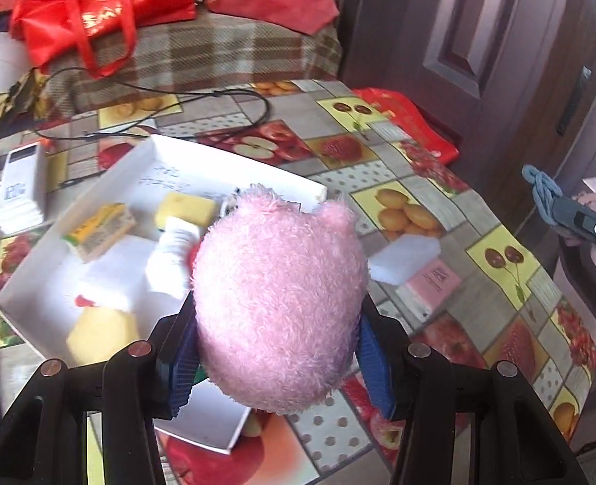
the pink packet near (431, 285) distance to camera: 0.316 m
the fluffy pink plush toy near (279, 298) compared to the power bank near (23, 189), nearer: the fluffy pink plush toy
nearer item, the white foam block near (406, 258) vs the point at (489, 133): the white foam block near (406, 258)
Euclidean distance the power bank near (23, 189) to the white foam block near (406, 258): 0.471 m
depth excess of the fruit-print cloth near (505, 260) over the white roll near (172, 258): 0.144 m
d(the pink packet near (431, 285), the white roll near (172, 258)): 0.262 m
